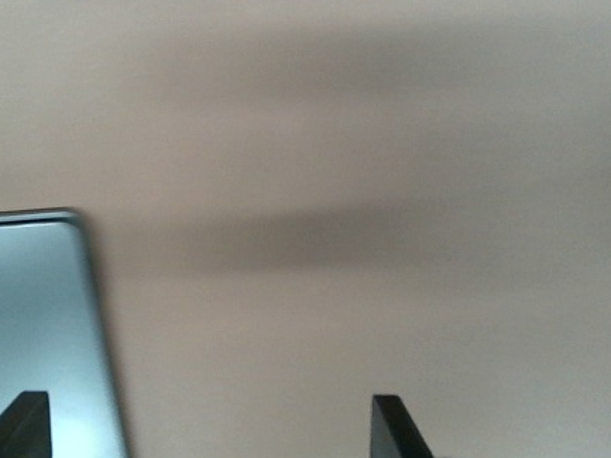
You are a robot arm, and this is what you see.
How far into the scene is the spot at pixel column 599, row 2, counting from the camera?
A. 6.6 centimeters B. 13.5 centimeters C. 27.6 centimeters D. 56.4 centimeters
C.
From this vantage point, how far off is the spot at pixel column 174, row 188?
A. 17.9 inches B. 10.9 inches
B.
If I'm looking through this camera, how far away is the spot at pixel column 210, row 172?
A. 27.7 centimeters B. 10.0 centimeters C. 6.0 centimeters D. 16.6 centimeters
A.
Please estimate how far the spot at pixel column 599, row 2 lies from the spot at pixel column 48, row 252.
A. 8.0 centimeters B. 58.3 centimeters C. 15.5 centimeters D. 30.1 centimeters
D.
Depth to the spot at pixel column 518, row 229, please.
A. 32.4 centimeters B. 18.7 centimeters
A.
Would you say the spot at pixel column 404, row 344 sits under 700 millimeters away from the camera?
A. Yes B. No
A.
